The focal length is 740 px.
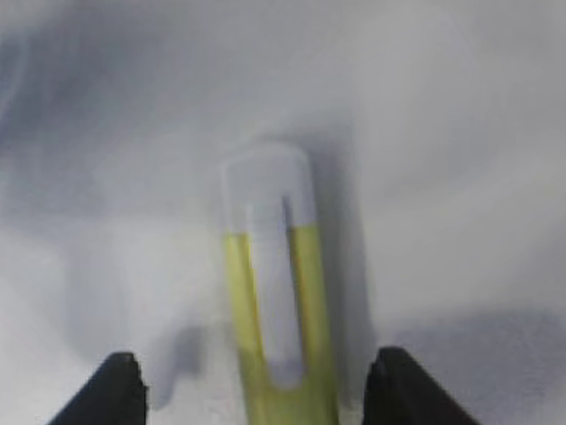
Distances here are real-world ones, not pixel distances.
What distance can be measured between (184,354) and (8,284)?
0.033 metres

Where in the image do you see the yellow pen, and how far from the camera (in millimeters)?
(284, 398), 118 millimeters

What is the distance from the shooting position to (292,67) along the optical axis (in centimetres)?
11.9

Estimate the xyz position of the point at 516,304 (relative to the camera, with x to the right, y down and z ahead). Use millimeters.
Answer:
(38, 15, 124)

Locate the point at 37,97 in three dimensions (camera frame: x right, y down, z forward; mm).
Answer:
(-41, -19, 122)

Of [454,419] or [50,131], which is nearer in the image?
[454,419]

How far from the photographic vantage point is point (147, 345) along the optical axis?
0.424 ft

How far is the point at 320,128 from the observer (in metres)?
0.120

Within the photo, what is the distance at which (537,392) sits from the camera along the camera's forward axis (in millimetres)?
127

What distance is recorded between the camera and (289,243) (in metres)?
0.114

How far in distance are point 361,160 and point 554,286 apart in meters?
0.037

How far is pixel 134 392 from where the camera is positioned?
0.104 meters

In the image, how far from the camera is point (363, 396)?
0.422 feet

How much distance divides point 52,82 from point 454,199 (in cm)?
6.8

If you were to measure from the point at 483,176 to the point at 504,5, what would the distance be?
26mm

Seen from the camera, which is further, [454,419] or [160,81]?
[160,81]

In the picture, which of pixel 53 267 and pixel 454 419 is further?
pixel 53 267

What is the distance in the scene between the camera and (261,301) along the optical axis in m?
0.114
